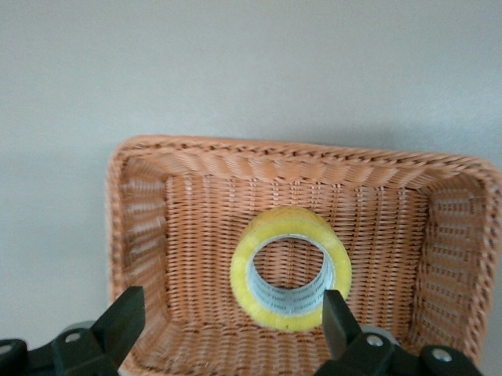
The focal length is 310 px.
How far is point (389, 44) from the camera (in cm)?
29.7
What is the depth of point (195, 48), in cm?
30.9
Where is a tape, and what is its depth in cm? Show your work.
Location: (292, 309)
Opposite edges: (246, 312), (330, 226)
Size in pixels = √((330 − 246)² + (312 − 226)²) = 120 px
Real size ≈ 11.5 cm
Distance from the camera = focal length × real size ÷ size in pixels = 310 × 11.5 ÷ 120 = 29.7 cm
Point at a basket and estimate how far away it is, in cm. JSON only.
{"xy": [413, 217], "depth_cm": 31.4}
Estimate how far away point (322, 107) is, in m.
0.310
